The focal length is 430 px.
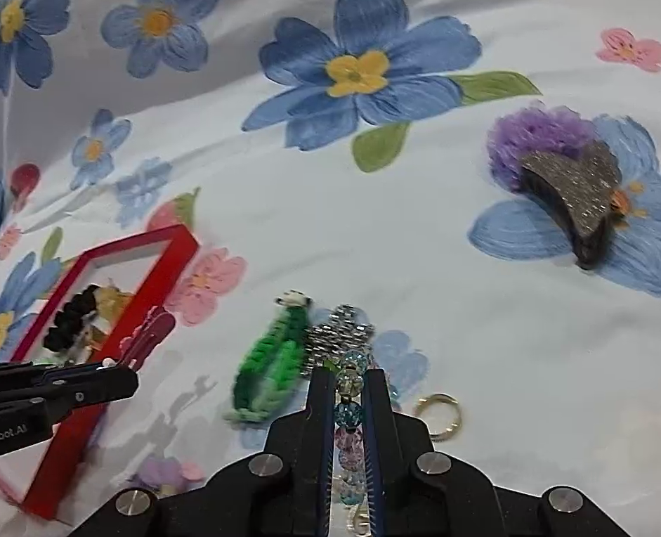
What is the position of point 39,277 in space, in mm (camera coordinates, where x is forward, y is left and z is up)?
(516, 416, -13)

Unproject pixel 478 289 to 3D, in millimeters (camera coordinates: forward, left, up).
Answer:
(232, -82, -12)

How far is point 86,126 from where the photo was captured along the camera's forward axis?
0.606 metres

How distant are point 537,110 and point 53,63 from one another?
674 mm

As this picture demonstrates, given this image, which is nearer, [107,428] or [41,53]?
[107,428]

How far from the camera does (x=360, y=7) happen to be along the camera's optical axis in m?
0.465

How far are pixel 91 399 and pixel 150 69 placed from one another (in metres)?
0.501

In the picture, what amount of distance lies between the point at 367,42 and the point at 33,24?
1.731 ft

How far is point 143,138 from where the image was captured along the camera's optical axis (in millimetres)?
565

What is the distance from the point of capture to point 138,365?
9.26 inches

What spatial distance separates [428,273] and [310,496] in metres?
0.198

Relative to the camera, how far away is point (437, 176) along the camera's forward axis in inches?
12.41

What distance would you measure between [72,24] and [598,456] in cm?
75.0

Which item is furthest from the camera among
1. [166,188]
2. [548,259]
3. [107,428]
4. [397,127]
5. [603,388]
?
[166,188]

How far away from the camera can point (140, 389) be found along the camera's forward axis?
0.950ft

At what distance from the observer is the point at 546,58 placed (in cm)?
36.1

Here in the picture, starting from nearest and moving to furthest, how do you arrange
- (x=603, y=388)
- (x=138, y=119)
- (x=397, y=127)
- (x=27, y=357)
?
(x=603, y=388) → (x=397, y=127) → (x=27, y=357) → (x=138, y=119)

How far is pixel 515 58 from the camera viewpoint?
1.243 ft

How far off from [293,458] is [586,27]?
0.502 meters

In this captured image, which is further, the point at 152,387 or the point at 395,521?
the point at 152,387

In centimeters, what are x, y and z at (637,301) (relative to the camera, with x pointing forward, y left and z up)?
(18.0, -15.6, -1.7)

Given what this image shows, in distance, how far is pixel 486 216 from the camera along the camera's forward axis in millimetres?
270

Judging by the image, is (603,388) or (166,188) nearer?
(603,388)
